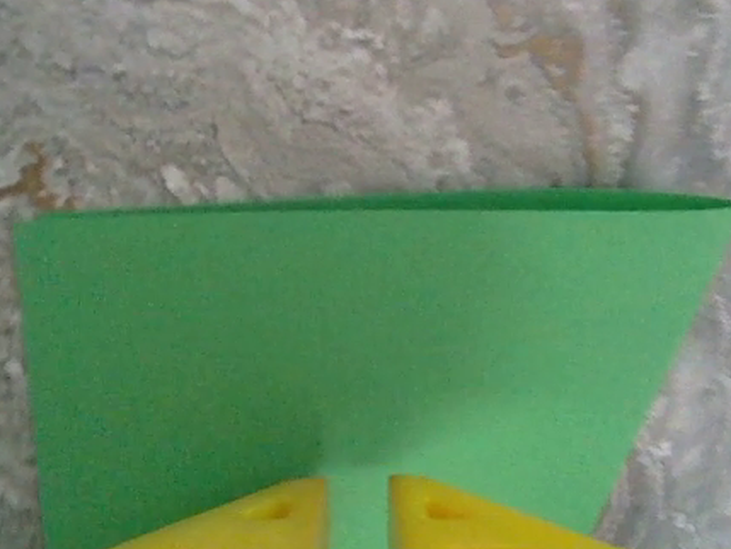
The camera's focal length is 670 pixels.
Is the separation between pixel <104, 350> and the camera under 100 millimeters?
yes
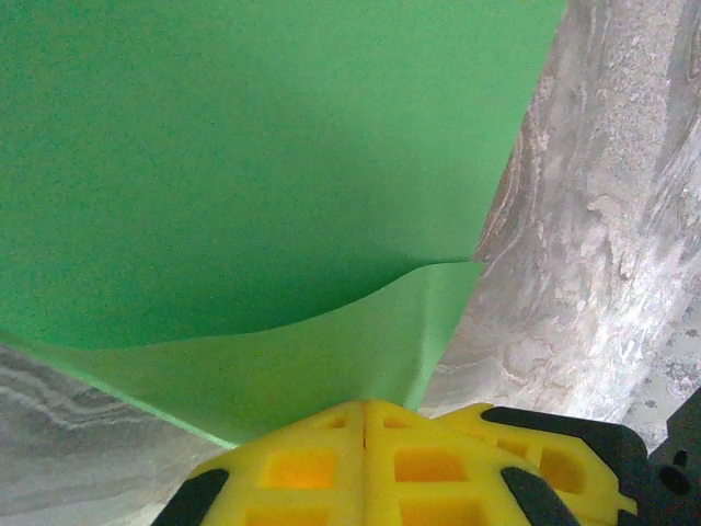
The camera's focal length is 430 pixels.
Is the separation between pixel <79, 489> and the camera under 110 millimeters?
yes
